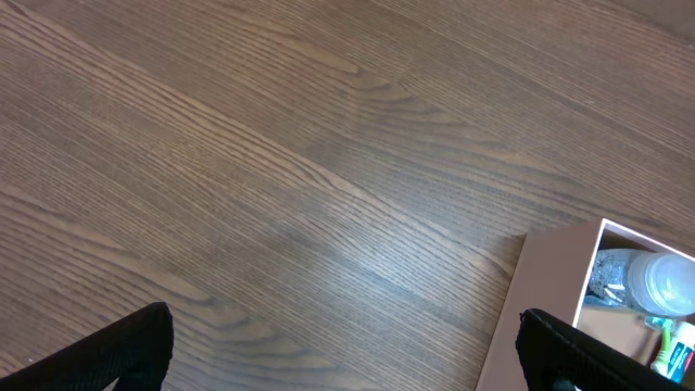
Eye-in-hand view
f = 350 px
which way to nudge the arm for the bottle at (641, 280), left or right Answer: Hmm, right.
Tell me whether the jaws would still fall short of the bottle at (641, 280) once pushed 20 centimetres along their axis. Write 1 for yes and 0 for no. Answer: 0
